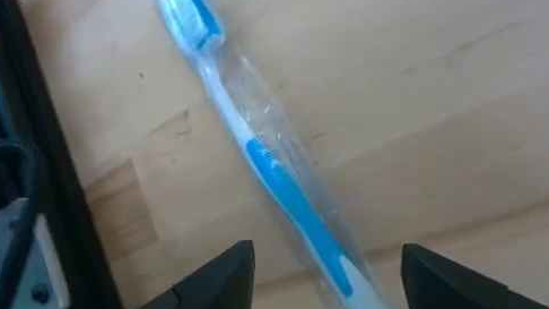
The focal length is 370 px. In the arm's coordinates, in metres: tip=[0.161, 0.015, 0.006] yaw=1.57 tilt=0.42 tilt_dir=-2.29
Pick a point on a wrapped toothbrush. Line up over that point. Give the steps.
Wrapped toothbrush: at (275, 196)
Going straight down, the gripper lands at: (338, 247)
Gap right in the picture ≈ -0.023 m
Gap up in the picture ≈ 0.016 m
Picture right, in the arm's axes = (cos(yaw), sin(yaw)) = (cos(1.57), sin(1.57)) = (0.001, 1.000)
Picture up, in the arm's axes = (-sin(yaw), cos(yaw)) = (-1.000, 0.001)
Move = gap right × picture right + gap up × picture up = -0.023 × (0.001, 1.000) + 0.016 × (-1.000, 0.001) = (-0.016, -0.023) m
Goal = tip + move = (0.161, 0.015) + (-0.016, -0.023) = (0.145, -0.008) m
Distance to move = √((-0.016)² + (-0.023)²) = 0.028 m
Lined up before moving (within 0.02 m)? 0.028 ≥ 0.02, so no
